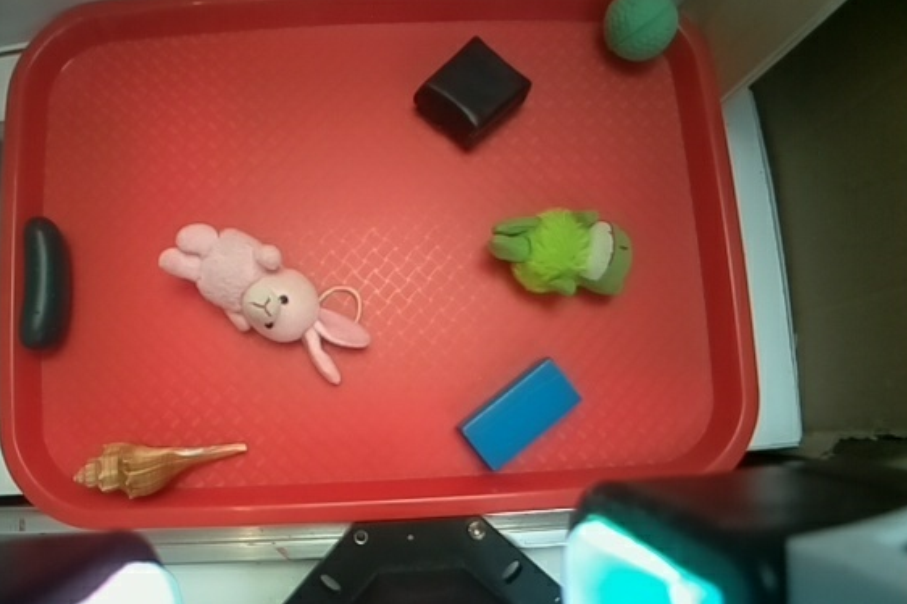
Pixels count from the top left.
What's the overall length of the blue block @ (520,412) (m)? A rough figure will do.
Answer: It comes to about 0.06 m.
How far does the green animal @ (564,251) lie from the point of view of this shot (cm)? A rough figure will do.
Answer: Around 26 cm.
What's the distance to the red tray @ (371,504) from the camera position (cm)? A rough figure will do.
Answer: Its depth is about 28 cm.
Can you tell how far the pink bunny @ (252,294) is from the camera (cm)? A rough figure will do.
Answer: Close to 26 cm.
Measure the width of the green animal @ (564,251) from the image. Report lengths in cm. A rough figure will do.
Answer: Just about 4 cm.
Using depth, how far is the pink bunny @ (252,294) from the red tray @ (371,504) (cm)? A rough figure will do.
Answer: Around 13 cm, point to point.
